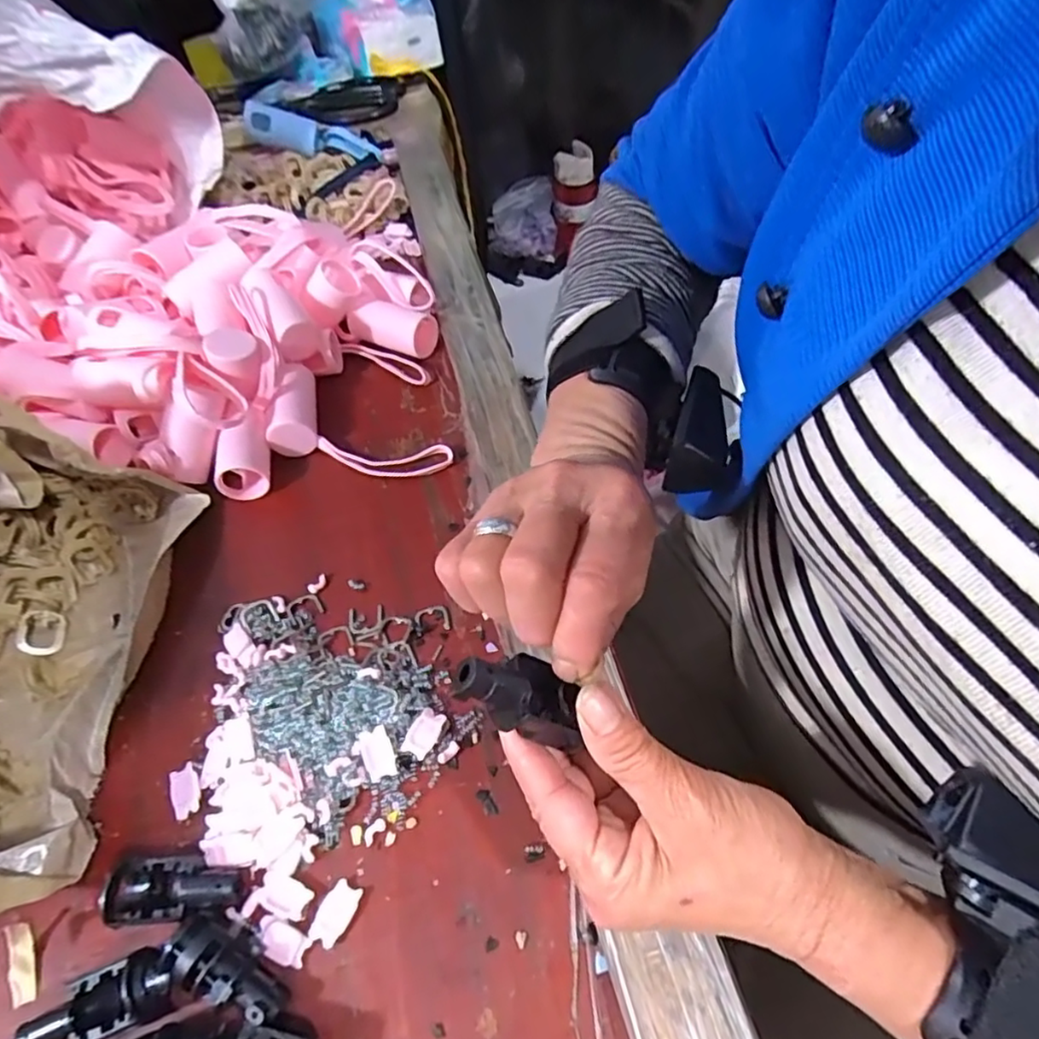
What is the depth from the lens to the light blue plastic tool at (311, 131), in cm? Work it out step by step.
Edges: (242, 116), (382, 159)
Actual size across the line of sight ≈ 13.6 cm
Size in the image = sqrt((382 - 242)^2 + (159 - 116)^2) = 146 px
Focal length ≈ 620 px
Depth = focal length * actual size / size in the image = 620 * 13.6 / 146 = 57.8 cm
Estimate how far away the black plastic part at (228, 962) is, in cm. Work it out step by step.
Edges: (180, 925), (273, 1017)
Actual size across the line of sight ≈ 5.3 cm
Size in the image = sqrt((273 - 180)^2 + (1017 - 925)^2) = 131 px
Depth = focal length * actual size / size in the image = 620 * 5.3 / 131 = 25.1 cm
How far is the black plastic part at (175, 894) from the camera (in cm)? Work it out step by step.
Edges: (103, 891), (250, 880)
Actual size across the line of sight ≈ 6.4 cm
Size in the image = sqrt((250 - 103)^2 + (891 - 880)^2) = 147 px
Depth = focal length * actual size / size in the image = 620 * 6.4 / 147 = 27.0 cm
